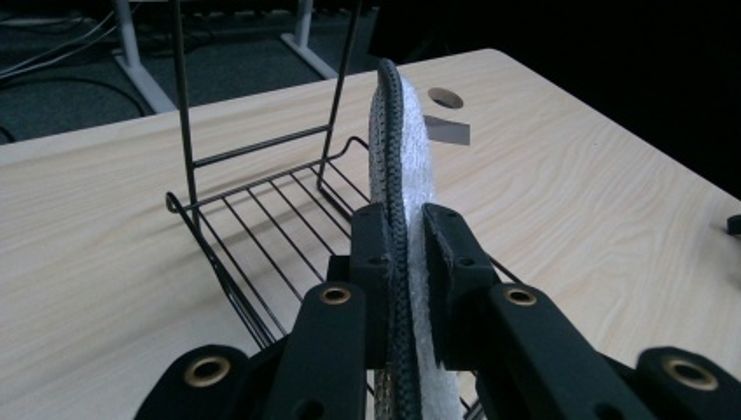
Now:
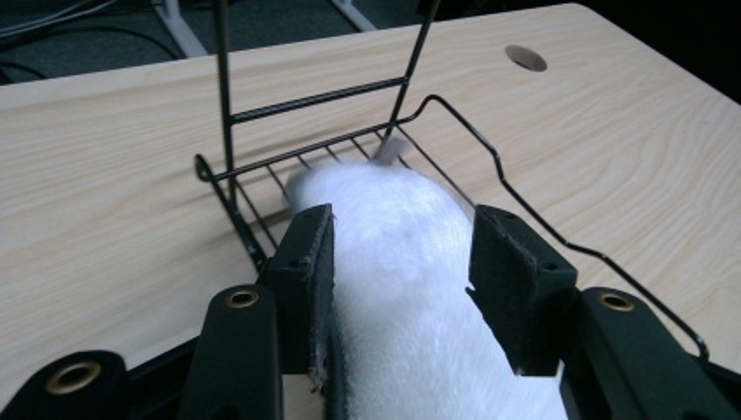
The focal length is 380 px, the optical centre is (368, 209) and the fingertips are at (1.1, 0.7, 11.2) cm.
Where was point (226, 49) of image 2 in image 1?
[186, 106]
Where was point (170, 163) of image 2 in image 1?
[143, 201]
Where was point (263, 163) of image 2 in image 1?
[219, 196]
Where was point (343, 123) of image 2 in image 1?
[286, 161]
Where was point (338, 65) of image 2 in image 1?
[283, 113]
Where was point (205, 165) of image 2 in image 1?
[175, 199]
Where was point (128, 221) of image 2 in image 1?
[111, 248]
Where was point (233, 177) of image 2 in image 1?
[196, 208]
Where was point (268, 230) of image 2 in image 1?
[227, 249]
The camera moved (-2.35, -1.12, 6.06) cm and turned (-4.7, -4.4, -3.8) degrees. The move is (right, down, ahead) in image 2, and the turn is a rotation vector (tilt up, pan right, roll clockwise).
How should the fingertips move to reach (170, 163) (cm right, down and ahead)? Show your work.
Match in image 1: (143, 201)
Lens distortion: small
Corrected for the turn = (143, 201) rotated by (4.7, 4.4, 3.8) degrees = (181, 157)
Parallax in x = 181 − 170 = 11 px
Pixels from centre = 181 − 368 = -187 px
Depth = (focal length × move right − pixels from centre × move ahead) / parallax = (380 × (-2.35) − (-187) × 6.06) / 11 = (-893 − (-1133.22)) / 11 = 240.22 / 11 = 21.8 cm
Right of the camera = (x − centre x) × depth / focal length = (170 − 368) × 21.8 / 380 = -11.4 cm
Down from the camera = (y − centre y) × depth / focal length = (163 − 209) × 21.8 / 380 = -2.6 cm
Offset = (right, down, depth) − fingertips = (-11.4, -2.6, 21.8) − (1.1, 0.7, 11.2) = (-12.5, -3.3, 10.6) cm
Is that point where the fingertips would close? no
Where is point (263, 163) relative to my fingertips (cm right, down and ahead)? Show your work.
Match in image 1: (219, 196)
Lens distortion: small
Corrected for the turn = (219, 196) rotated by (4.7, 4.4, 3.8) degrees = (253, 157)
Parallax in x = 253 − 263 = -10 px
Pixels from centre = 253 − 368 = -115 px
Depth = (focal length × move right − pixels from centre × move ahead) / parallax = (380 × (-2.35) − (-115) × 6.06) / (-10) = (-893 − (-696.9)) / (-10) = -196.1 / (-10) = 19.6 cm
Right of the camera = (x − centre x) × depth / focal length = (263 − 368) × 19.6 / 380 = -5.4 cm
Down from the camera = (y − centre y) × depth / focal length = (163 − 209) × 19.6 / 380 = -2.4 cm
Offset = (right, down, depth) − fingertips = (-5.4, -2.4, 19.6) − (1.1, 0.7, 11.2) = (-6.5, -3.1, 8.4) cm
Is that point where the fingertips would close? no
